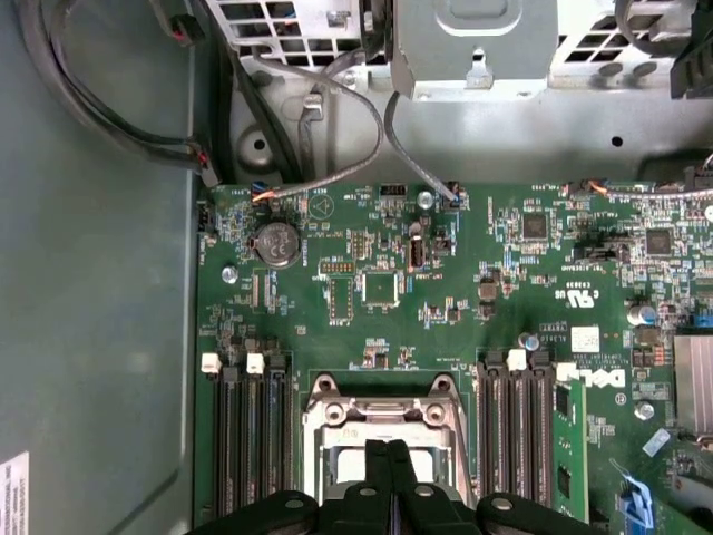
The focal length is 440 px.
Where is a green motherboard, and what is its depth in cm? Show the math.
Location: (550, 295)
Edges: (198, 353), (675, 360)
Size in pixels = √((675 - 198)² + (360 - 353)²) = 477 px
Actual size ≈ 22.6 cm
Distance from the camera = focal length · actual size / size in pixels = 440 · 22.6 / 477 = 20.8 cm
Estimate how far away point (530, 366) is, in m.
0.20
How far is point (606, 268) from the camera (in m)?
0.21
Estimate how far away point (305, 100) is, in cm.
22.9
